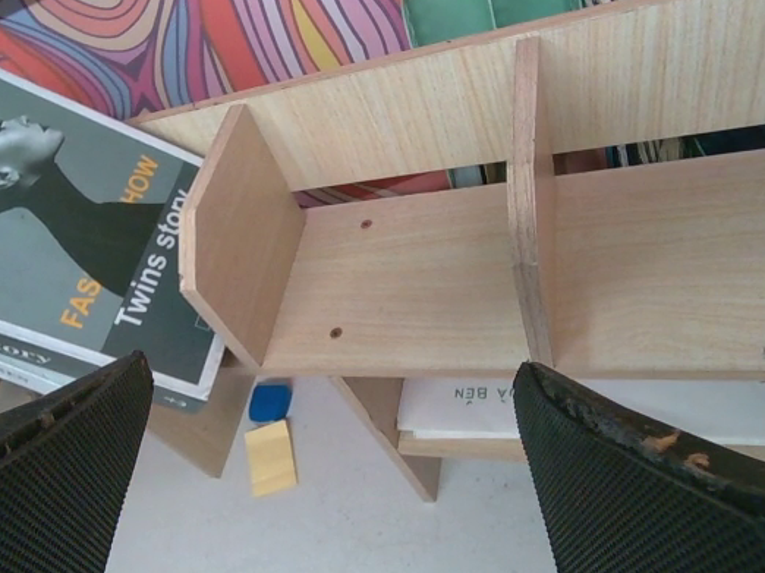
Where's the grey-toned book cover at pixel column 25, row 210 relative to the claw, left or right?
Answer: Left, as far as I can tell.
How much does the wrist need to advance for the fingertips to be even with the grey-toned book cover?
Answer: Roughly 186 millimetres.
